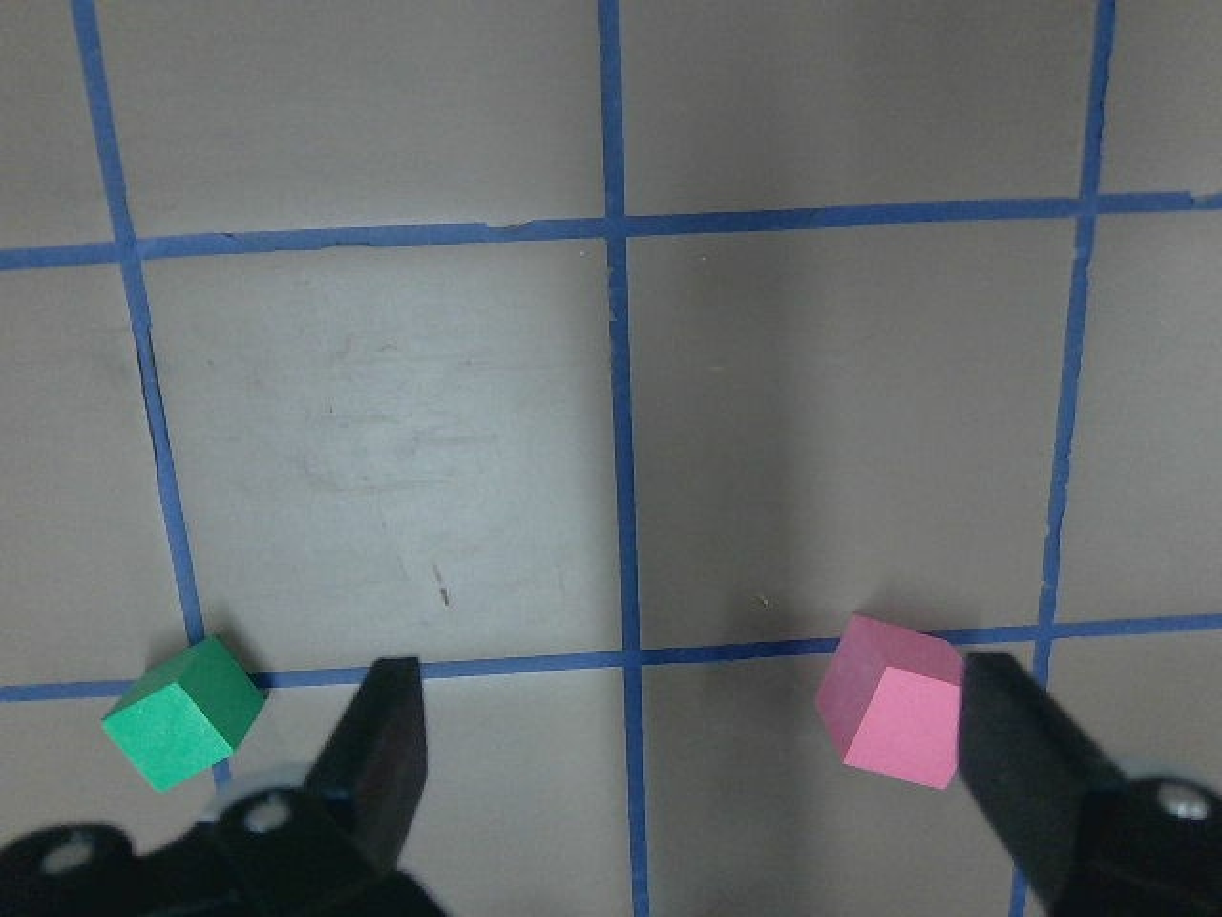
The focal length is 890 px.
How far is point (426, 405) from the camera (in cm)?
46.2
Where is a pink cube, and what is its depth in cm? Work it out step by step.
Pixel: (892, 682)
Endpoints: (876, 770), (913, 632)
Span in pixels = √((913 - 876)² + (770 - 632)²) = 143 px
True span ≈ 7.9 cm
Distance = focal length × true span / span in pixels = 890 × 7.9 / 143 = 49.2 cm
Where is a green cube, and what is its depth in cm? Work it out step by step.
Pixel: (180, 721)
Endpoints: (151, 672), (222, 760)
Span in pixels = √((222 - 151)² + (760 - 672)²) = 113 px
True span ≈ 6.1 cm
Distance = focal length × true span / span in pixels = 890 × 6.1 / 113 = 48.0 cm
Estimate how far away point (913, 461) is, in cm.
48.3
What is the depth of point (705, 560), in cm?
49.3
